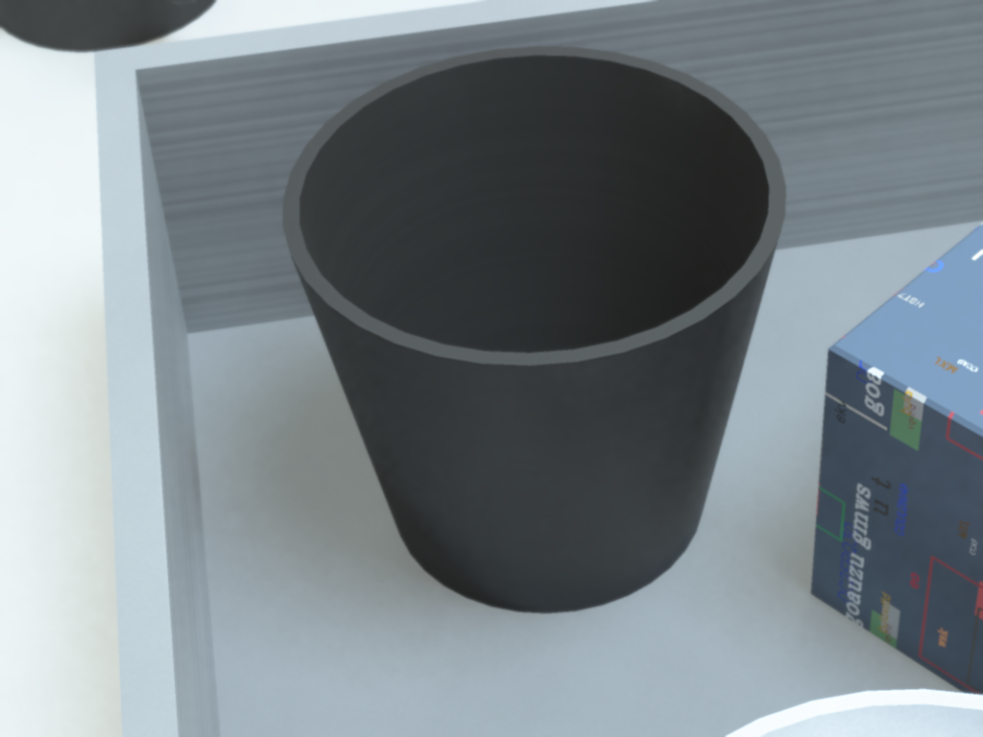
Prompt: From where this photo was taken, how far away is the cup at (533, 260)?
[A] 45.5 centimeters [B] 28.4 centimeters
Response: A

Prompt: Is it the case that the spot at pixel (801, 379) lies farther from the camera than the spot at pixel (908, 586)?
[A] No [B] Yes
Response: B

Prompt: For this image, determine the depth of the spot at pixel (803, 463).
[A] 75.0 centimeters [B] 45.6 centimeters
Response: B

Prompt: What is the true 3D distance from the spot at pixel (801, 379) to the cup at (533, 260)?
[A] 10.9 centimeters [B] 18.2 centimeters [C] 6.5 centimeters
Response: C

